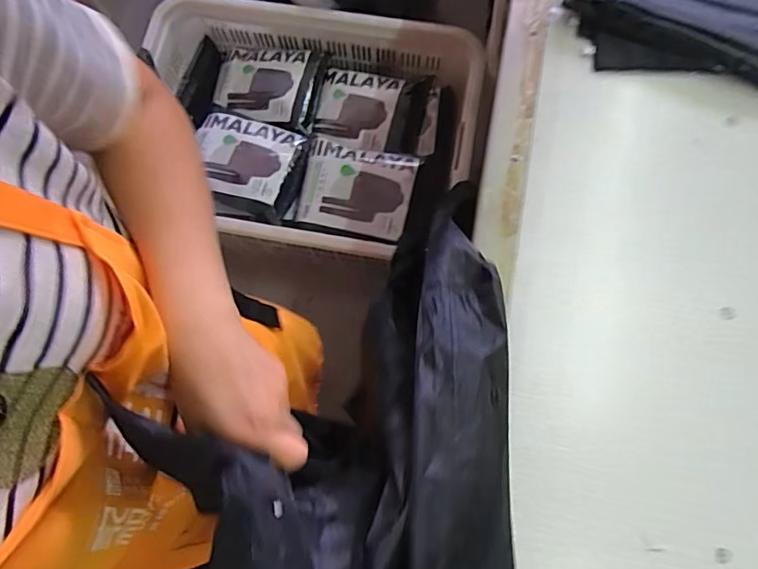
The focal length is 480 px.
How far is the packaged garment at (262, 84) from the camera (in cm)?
122.2
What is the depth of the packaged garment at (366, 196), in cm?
110.1
